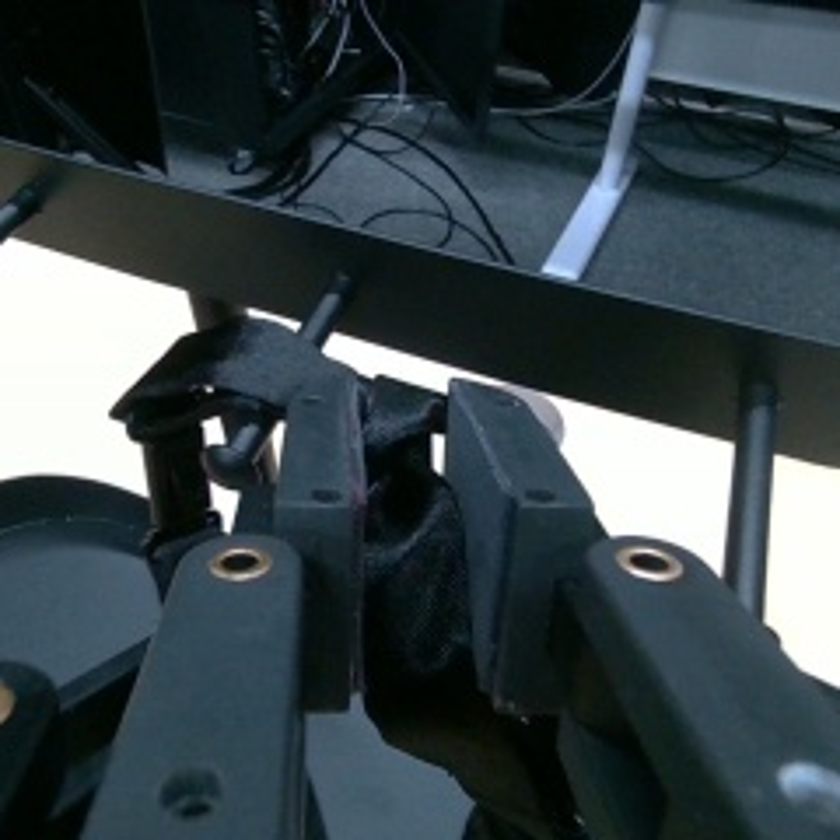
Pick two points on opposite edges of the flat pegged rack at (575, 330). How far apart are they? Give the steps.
True span ≈ 1.5 cm
Edge pixels: (361, 336), (384, 244)
Apparent span = sqrt((384 - 361)^2 + (336 - 244)^2) = 95 px
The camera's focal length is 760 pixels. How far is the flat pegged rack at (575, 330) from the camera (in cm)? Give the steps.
Depth = focal length * true span / apparent span = 760 * 1.5 / 95 = 12.0 cm
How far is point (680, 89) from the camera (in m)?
1.741
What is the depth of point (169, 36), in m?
1.451
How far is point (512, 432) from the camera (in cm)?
9.3
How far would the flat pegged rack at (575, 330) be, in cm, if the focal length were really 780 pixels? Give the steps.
Depth = focal length * true span / apparent span = 780 * 1.5 / 95 = 12.3 cm
